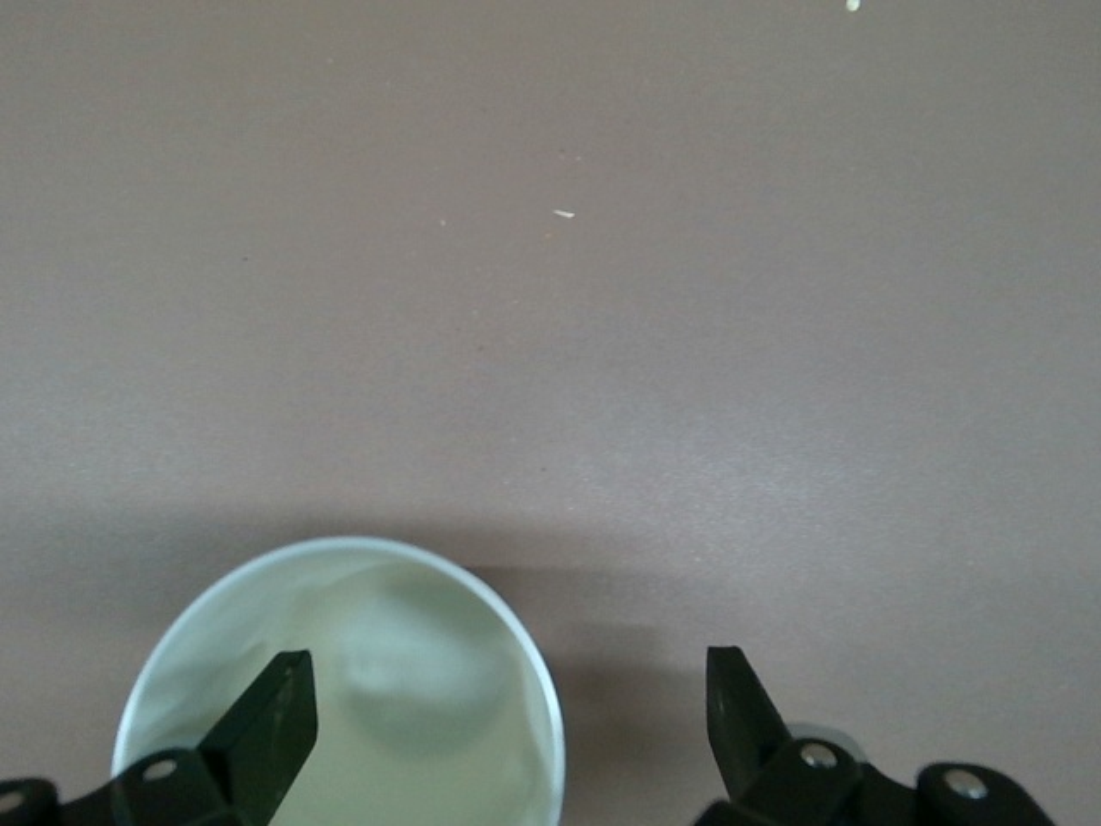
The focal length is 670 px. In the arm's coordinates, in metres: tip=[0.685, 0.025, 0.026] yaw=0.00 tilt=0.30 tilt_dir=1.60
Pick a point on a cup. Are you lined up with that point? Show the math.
Cup: at (437, 701)
Spot straight below the gripper: (514, 649)
Gap right in the picture ≈ -0.023 m
Gap up in the picture ≈ -0.016 m
Picture right, in the arm's axes = (cos(yaw), sin(yaw)) = (cos(0.00), sin(0.00)) = (1.000, 0.000)
Picture up, in the arm's axes = (-sin(yaw), cos(yaw)) = (0.000, 1.000)
Move = gap right · picture right + gap up · picture up = -0.023 · (1.000, 0.000) + (-0.016) · (0.000, 1.000) = (-0.023, -0.016) m
New position = tip + move = (0.685, 0.025) + (-0.023, -0.016) = (0.662, 0.009) m
Length of the move = √((-0.023)² + (-0.016)²) = 0.028 m
Lined up (within 0.02 m)? 0.028 ≥ 0.02, so no
